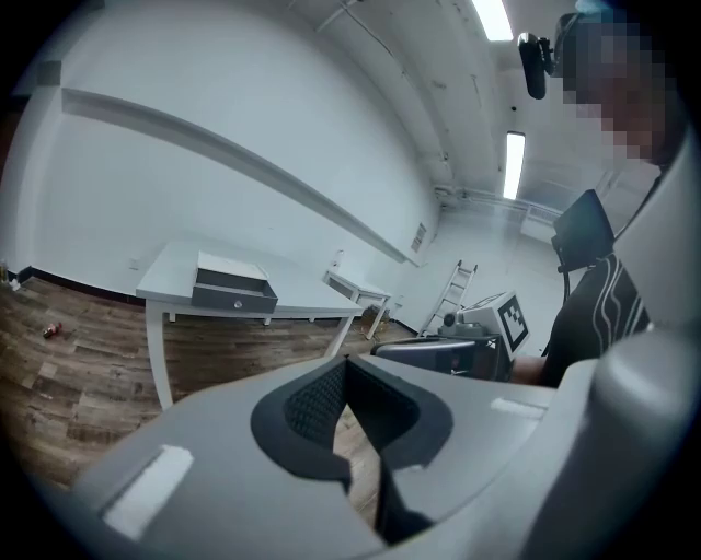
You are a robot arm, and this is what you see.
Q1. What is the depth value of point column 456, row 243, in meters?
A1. 3.165 meters

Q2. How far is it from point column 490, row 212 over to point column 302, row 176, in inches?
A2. 143.8 inches

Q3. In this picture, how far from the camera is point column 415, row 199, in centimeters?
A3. 253.8 centimeters

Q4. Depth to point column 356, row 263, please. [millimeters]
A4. 2337 millimeters

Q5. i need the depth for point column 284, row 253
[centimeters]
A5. 157.8 centimeters

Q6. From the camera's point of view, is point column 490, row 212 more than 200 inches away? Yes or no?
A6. no

